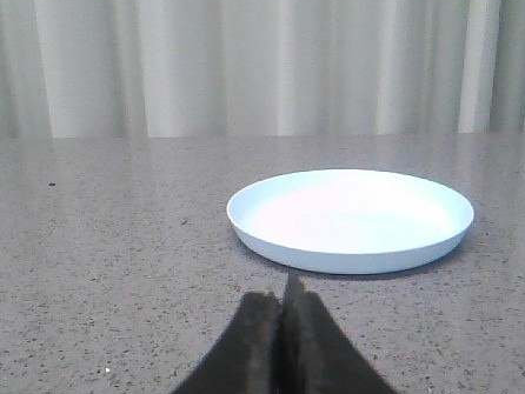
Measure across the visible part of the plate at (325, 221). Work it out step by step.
Real span ≈ 17.6 cm
Edge pixels: (231, 221), (471, 221)
Span in pixels = 471 − 231 = 240 px
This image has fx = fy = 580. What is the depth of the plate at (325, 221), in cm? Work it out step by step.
Depth = focal length × real span / span in pixels = 580 × 17.6 / 240 = 42.5 cm
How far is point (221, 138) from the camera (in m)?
0.760
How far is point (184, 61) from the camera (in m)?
0.740
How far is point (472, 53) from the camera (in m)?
0.740
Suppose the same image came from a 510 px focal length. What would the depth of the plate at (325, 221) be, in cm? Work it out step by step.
Depth = focal length × real span / span in pixels = 510 × 17.6 / 240 = 37.4 cm
